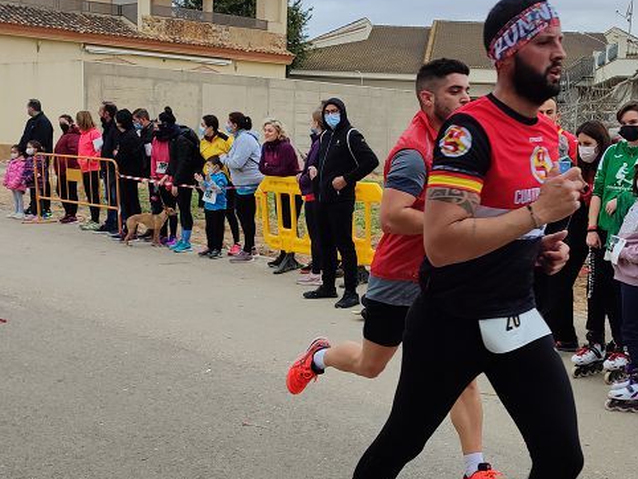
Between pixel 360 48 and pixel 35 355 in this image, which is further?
pixel 360 48

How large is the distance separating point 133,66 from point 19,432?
19286 millimetres

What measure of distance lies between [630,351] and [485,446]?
5.15ft

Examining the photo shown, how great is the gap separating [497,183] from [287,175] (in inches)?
360

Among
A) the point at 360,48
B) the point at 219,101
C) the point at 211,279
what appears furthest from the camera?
the point at 360,48

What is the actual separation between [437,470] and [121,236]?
10.1 m

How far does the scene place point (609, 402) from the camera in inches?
236

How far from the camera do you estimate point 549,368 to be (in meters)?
2.93

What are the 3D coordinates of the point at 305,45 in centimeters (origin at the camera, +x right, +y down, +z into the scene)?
(-66, -1047, 4954)

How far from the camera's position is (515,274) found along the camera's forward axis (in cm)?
298

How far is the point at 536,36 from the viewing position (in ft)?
9.45

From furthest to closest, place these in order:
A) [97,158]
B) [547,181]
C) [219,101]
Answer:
[219,101] → [97,158] → [547,181]

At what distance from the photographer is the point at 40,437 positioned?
5.20m

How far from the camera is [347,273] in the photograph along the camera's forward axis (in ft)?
31.2

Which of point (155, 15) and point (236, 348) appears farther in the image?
point (155, 15)

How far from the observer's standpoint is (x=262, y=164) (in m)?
12.1

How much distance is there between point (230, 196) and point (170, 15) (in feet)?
92.5

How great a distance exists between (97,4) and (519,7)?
38477mm

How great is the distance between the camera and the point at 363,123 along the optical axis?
30350 mm

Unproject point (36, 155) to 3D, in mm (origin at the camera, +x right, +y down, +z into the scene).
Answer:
(-4944, -1469, 16601)

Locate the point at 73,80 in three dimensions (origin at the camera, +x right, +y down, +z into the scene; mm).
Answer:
(-6655, -4349, 25731)

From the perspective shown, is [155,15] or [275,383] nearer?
[275,383]

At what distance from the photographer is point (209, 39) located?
3891 centimetres
